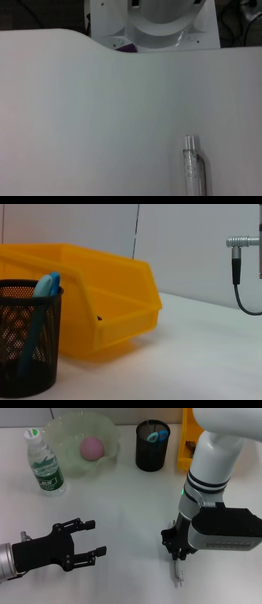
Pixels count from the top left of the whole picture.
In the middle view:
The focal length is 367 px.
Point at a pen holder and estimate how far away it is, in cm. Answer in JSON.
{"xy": [21, 343], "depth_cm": 36.5}
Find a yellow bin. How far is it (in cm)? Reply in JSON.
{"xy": [103, 301], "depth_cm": 59.1}
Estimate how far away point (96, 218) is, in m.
0.754
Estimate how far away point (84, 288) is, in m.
0.439
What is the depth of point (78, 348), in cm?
46.4
